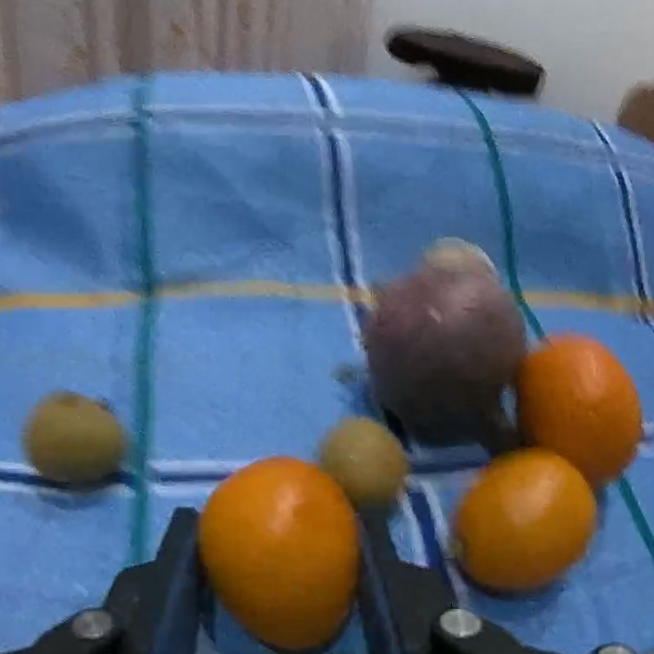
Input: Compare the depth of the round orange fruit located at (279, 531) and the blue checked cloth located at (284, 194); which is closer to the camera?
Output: round orange fruit
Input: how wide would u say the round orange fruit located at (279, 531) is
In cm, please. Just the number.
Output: 3.2
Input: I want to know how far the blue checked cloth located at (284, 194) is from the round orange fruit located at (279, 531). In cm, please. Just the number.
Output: 14.9
